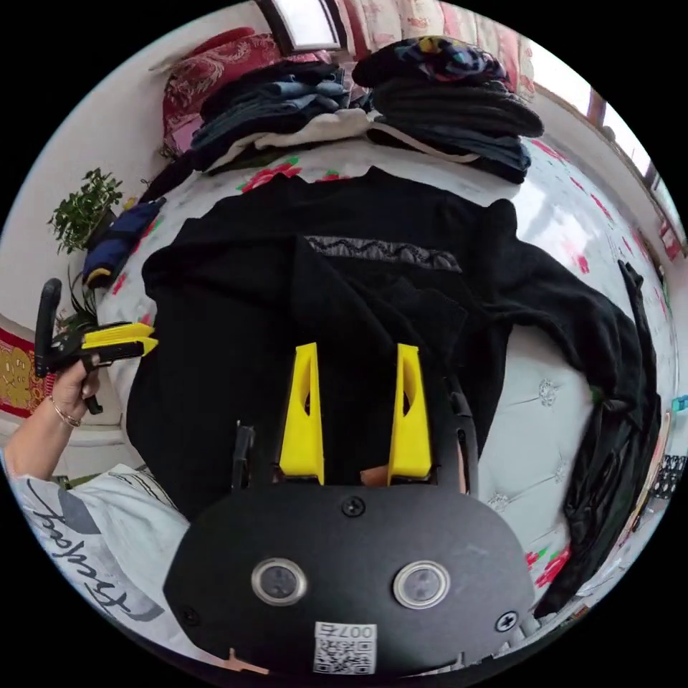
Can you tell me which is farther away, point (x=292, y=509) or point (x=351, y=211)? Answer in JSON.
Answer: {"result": "point (x=351, y=211)"}
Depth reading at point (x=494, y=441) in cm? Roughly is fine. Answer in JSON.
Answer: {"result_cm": 18}
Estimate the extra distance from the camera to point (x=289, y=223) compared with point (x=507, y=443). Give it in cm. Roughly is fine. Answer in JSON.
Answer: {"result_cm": 10}
